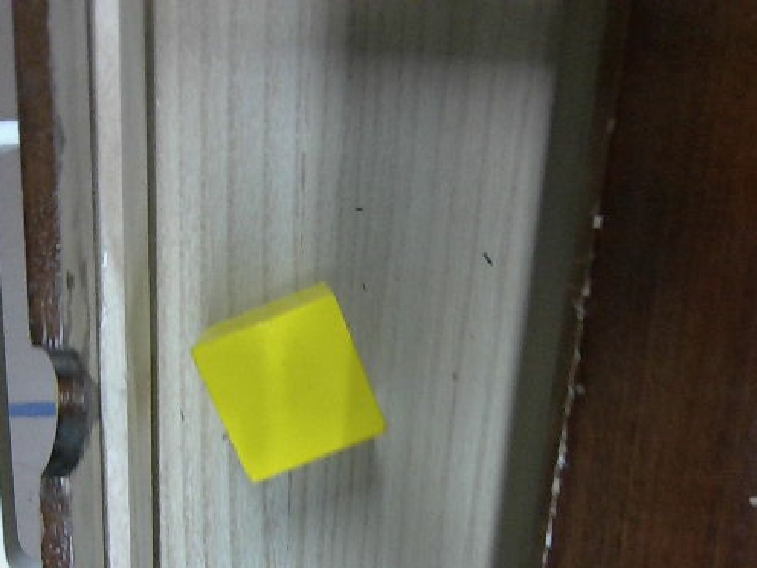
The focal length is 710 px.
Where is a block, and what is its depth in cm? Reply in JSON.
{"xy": [280, 367], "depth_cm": 22.5}
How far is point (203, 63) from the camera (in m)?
0.249
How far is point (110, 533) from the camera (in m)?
0.245
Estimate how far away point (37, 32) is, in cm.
17.9
